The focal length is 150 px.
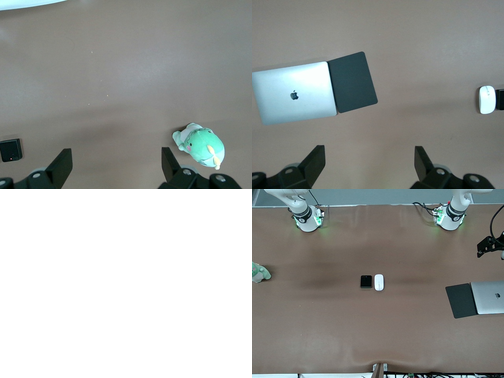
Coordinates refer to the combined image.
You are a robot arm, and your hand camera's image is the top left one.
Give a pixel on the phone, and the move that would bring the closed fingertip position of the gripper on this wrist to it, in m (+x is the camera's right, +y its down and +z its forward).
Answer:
[10,149], offset (-0.449, 0.157, 0.435)

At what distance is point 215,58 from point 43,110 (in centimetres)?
70.6

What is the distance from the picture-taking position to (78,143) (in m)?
0.610

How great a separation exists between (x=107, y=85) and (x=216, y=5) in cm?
50.9

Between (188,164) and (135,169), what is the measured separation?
0.216m

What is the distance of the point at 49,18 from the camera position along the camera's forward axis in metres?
0.578

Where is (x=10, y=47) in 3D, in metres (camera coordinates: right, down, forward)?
(-0.451, -0.184, 0.587)

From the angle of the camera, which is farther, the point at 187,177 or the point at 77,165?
the point at 77,165

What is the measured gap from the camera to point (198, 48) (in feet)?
1.910

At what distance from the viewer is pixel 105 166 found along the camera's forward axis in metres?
0.616

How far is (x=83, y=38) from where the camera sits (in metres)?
0.582

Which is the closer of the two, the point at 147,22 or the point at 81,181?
the point at 147,22

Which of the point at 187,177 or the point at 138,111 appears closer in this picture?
the point at 187,177

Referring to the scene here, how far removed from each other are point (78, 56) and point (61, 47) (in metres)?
0.073

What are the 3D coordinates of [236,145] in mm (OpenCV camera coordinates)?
(441, 201, 607)

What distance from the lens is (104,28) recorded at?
1.900 ft

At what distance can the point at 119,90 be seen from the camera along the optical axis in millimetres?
596

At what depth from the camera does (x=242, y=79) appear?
1.932 feet
